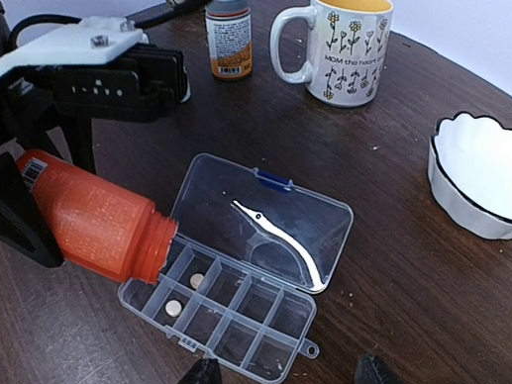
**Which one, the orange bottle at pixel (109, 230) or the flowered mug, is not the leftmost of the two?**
the flowered mug

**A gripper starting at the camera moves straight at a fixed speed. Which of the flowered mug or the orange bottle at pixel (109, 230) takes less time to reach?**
the orange bottle

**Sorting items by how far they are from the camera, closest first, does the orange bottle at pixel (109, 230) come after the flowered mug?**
no

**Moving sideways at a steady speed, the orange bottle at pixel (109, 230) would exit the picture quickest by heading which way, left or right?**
left

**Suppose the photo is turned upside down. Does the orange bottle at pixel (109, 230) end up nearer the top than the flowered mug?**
yes

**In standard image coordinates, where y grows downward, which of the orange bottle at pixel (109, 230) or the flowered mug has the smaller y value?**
the flowered mug

